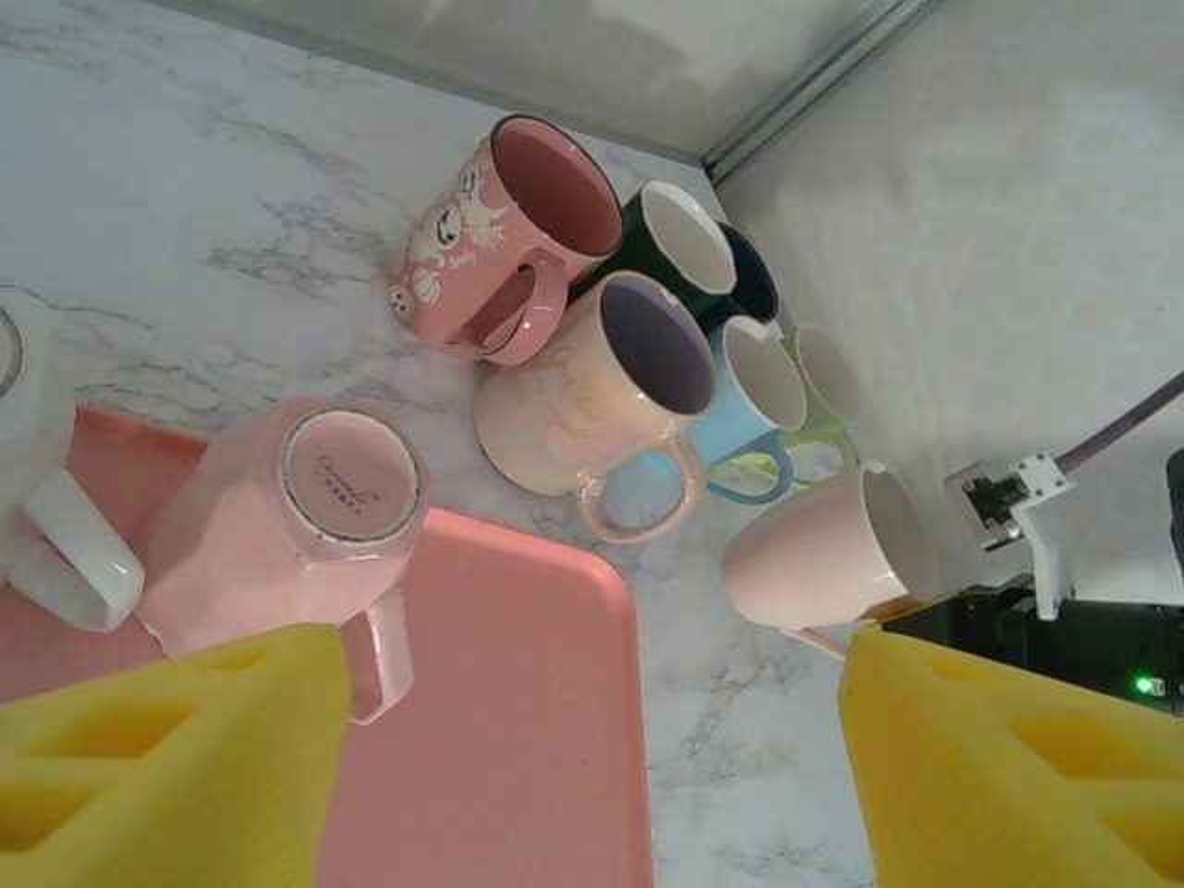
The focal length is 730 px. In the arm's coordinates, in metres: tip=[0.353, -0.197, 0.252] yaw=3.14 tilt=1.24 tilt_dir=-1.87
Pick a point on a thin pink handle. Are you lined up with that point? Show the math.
Thin pink handle: at (383, 618)
Spot straight below the gripper: (153, 826)
Offset right in the image ≈ 0.035 m
Offset up in the image ≈ 0.060 m
Image right, in the arm's axes = (cos(yaw), sin(yaw)) = (cos(3.14), sin(3.14)) = (-1.000, 0.002)
Image up, in the arm's axes = (-sin(yaw), cos(yaw)) = (-0.002, -1.000)
Move = offset right × image right + offset up × image up = 0.035 × (-1.000, 0.002) + 0.060 × (-0.002, -1.000) = (-0.035, -0.060) m
New position = tip + move = (0.353, -0.197) + (-0.035, -0.060) = (0.318, -0.257) m
Length of the move = √((-0.035)² + (-0.060)²) = 0.069 m
Lined up (within 0.02 m)? 0.069 ≥ 0.02, so no
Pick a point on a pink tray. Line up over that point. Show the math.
Pink tray: at (500, 777)
Spot straight below the gripper: (153, 826)
Offset right in the image ≈ 0.140 m
Offset up in the image ≈ 0.033 m
Image right, in the arm's axes = (cos(yaw), sin(yaw)) = (cos(3.14), sin(3.14)) = (-1.000, 0.002)
Image up, in the arm's axes = (-sin(yaw), cos(yaw)) = (-0.002, -1.000)
Move = offset right × image right + offset up × image up = 0.140 × (-1.000, 0.002) + 0.033 × (-0.002, -1.000) = (-0.140, -0.033) m
New position = tip + move = (0.353, -0.197) + (-0.140, -0.033) = (0.213, -0.230) m
Length of the move = √((-0.140)² + (-0.033)²) = 0.144 m
Lined up before moving (within 0.02 m)? 0.144 ≥ 0.02, so no
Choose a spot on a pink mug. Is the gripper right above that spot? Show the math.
Pink mug: at (470, 276)
Spot straight below the gripper: (153, 826)
Offset right in the image ≈ 0.053 m
Offset up in the image ≈ 0.252 m
Image right, in the arm's axes = (cos(yaw), sin(yaw)) = (cos(3.14), sin(3.14)) = (-1.000, 0.002)
Image up, in the arm's axes = (-sin(yaw), cos(yaw)) = (-0.002, -1.000)
Move = offset right × image right + offset up × image up = 0.053 × (-1.000, 0.002) + 0.252 × (-0.002, -1.000) = (-0.054, -0.252) m
New position = tip + move = (0.353, -0.197) + (-0.054, -0.252) = (0.299, -0.449) m
Length of the move = √((-0.054)² + (-0.252)²) = 0.258 m
Lined up (within 0.02 m)? 0.258 ≥ 0.02, so no
